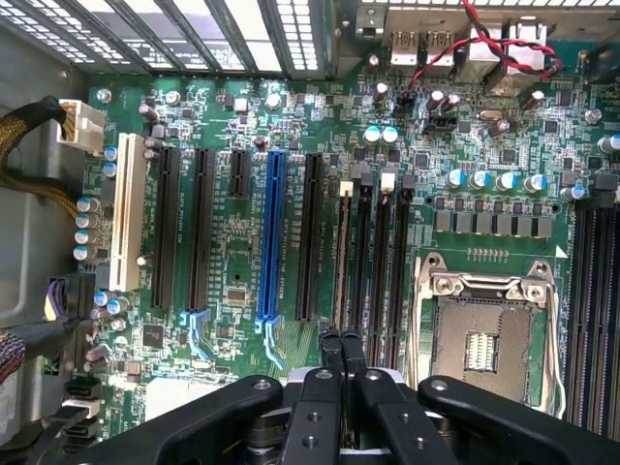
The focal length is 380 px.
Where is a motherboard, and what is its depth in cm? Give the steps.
Position in the image: (267, 213)
Edge pixels: (79, 258), (572, 239)
Apparent size = √((572 - 79)² + (258 - 239)²) = 493 px
Physical size ≈ 26.9 cm
Depth = focal length × physical size / apparent size = 380 × 26.9 / 493 = 20.7 cm
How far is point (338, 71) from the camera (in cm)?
21.5
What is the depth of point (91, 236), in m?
0.216
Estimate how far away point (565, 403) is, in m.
0.195
